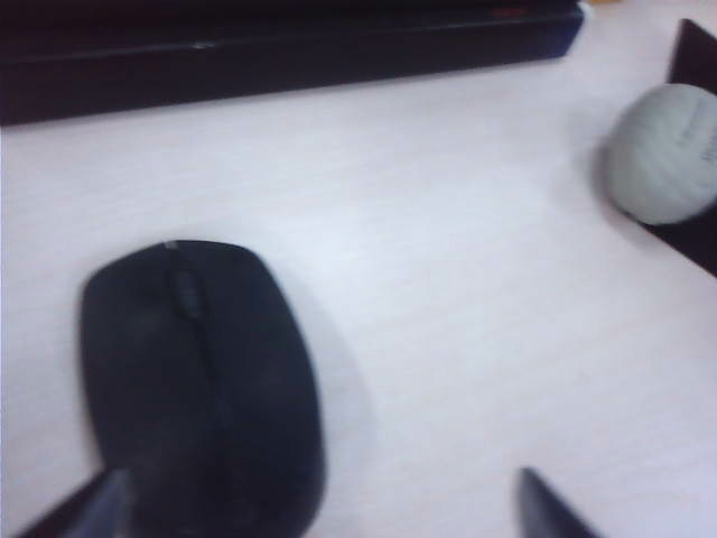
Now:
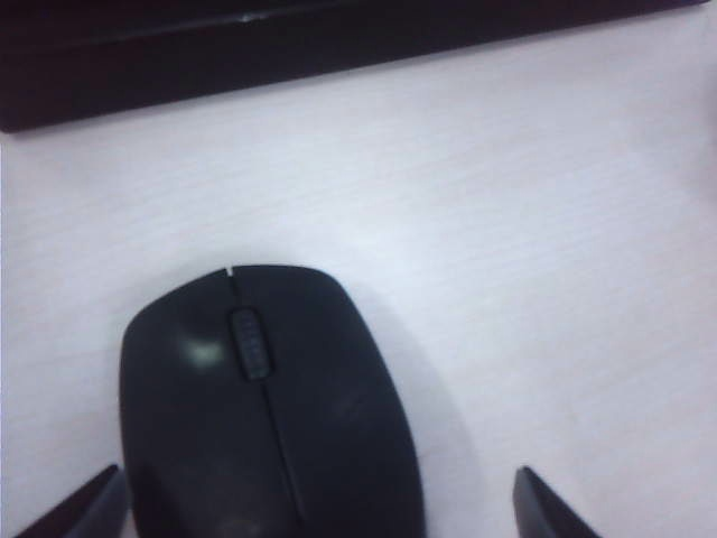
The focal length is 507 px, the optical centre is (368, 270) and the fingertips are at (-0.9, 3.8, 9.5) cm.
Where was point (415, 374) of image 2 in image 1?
[321, 331]
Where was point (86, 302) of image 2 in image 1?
[61, 263]
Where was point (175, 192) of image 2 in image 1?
[135, 180]
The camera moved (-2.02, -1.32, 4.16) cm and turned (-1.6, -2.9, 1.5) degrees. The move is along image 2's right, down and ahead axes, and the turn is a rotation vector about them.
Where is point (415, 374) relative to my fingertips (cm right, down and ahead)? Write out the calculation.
In image 1: (321, 331)
Lens distortion: small
Corrected for the turn = (321, 331) rotated by (1.6, 2.9, -1.5) degrees = (348, 317)
Disparity in x = 348 - 415 = -67 px
Pixels from centre = 348 - 368 = -20 px
Depth = (focal length * move right - pixels from centre * move ahead) / disparity = (507 * (-2.02) - (-20) * 4.16) / (-67) = (-1024.14 - (-83.2)) / (-67) = -940.94 / (-67) = 14.0 cm
Right of the camera = (x - centre x) * depth / focal length = (415 - 368) * 14.0 / 507 = 1.3 cm
Down from the camera = (y - centre y) * depth / focal length = (374 - 270) * 14.0 / 507 = 2.9 cm
Offset = (right, down, depth) - fingertips = (1.3, 2.9, 14.0) - (-0.9, 3.8, 9.5) = (2.2, -0.9, 4.5) cm
Would the fingertips close on that exact spot? no
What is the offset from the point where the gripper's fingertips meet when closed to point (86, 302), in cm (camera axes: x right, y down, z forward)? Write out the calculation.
In image 1: (61, 263)
Lens distortion: small
Corrected for the turn = (61, 263) rotated by (1.6, 2.9, -1.5) degrees = (95, 257)
Disparity in y = 257 - 302 = -45 px
Pixels from centre = 257 - 270 = -13 px
Depth = (focal length * move down - pixels from centre * move ahead) / disparity = (507 * (-1.32) - (-13) * 4.16) / (-45) = (-669.24 - (-54.08)) / (-45) = -615.16 / (-45) = 13.7 cm
Right of the camera = (x - centre x) * depth / focal length = (86 - 368) * 13.7 / 507 = -7.6 cm
Down from the camera = (y - centre y) * depth / focal length = (302 - 270) * 13.7 / 507 = 0.9 cm
Offset = (right, down, depth) - fingertips = (-7.6, 0.9, 13.7) - (-0.9, 3.8, 9.5) = (-6.7, -2.9, 4.2) cm
Would the fingertips close on that exact spot? no
